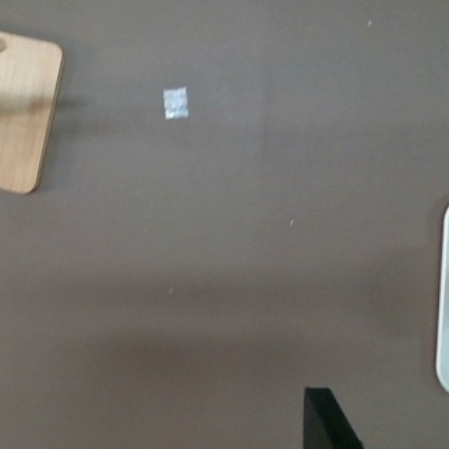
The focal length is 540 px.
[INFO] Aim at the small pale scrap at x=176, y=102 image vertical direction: up
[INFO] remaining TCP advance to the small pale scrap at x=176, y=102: 414 mm
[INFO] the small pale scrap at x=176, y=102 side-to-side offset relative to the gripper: right by 4 mm
